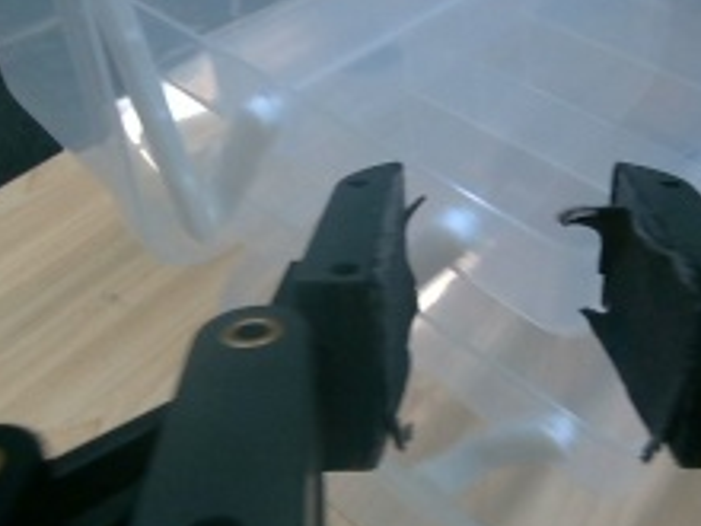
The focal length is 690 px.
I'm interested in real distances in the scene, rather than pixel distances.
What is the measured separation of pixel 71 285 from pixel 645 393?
356mm

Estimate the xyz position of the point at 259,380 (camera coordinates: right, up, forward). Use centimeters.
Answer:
(-0.8, -1.0, 6.4)

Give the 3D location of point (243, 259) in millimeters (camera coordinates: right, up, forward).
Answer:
(-55, 2, 387)

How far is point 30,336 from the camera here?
37.3 centimetres

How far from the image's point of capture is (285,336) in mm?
71

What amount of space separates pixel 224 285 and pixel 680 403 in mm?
318

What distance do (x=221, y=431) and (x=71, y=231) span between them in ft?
1.288

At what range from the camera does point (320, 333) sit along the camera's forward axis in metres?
0.077

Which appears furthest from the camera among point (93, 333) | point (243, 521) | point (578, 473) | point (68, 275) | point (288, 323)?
point (68, 275)

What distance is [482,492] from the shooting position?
0.289 meters

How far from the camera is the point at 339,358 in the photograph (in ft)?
0.253

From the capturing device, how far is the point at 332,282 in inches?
2.97

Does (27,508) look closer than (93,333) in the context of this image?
Yes

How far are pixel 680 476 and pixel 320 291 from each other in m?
0.267

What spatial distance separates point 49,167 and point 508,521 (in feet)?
1.153

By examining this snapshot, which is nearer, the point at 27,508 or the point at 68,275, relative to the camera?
the point at 27,508

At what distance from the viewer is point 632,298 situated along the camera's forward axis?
94 mm

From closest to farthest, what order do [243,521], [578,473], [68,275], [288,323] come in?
[243,521]
[288,323]
[578,473]
[68,275]

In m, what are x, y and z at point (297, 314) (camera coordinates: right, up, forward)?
(-0.005, -0.005, 0.075)

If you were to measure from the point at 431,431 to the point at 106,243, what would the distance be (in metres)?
0.216

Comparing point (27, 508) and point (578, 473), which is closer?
point (27, 508)

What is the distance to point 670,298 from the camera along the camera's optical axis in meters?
0.081

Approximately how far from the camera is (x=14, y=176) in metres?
1.498
